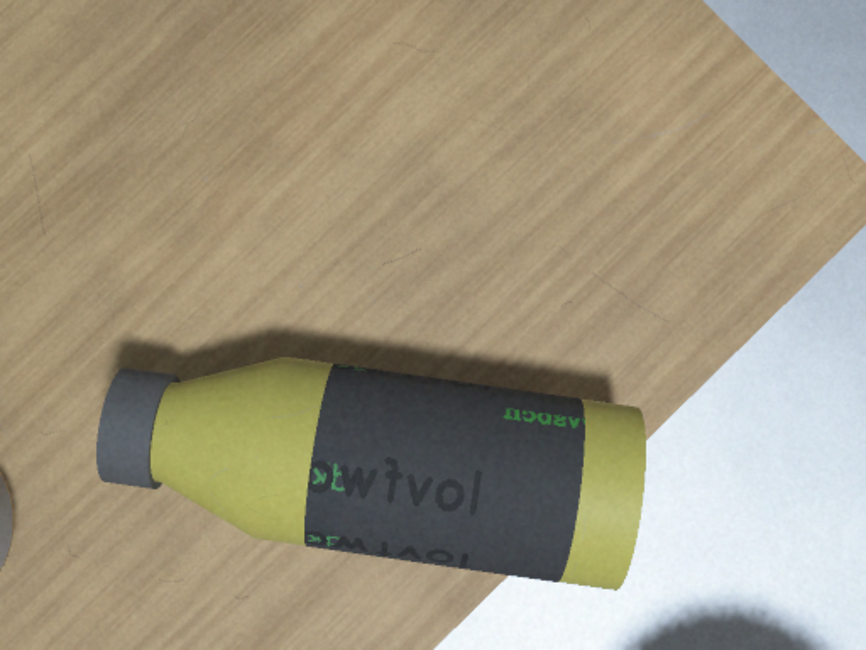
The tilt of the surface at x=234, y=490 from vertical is 54 degrees.
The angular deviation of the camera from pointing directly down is 4 degrees.
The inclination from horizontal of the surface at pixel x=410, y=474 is 2 degrees.
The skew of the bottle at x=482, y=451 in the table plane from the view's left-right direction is 8 degrees.
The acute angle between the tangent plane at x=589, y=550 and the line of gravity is 57 degrees.
